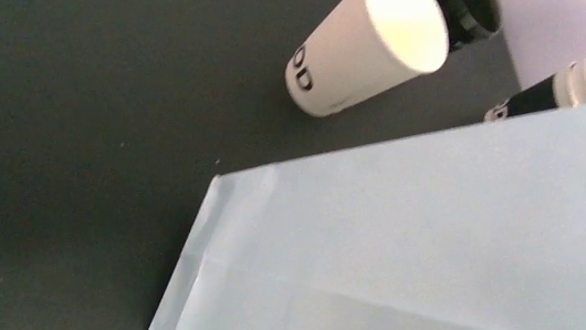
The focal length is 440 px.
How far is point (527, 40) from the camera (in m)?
0.69
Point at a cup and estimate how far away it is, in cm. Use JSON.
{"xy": [383, 39], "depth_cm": 28.8}
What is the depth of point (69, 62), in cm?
27.0
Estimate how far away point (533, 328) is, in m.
0.09
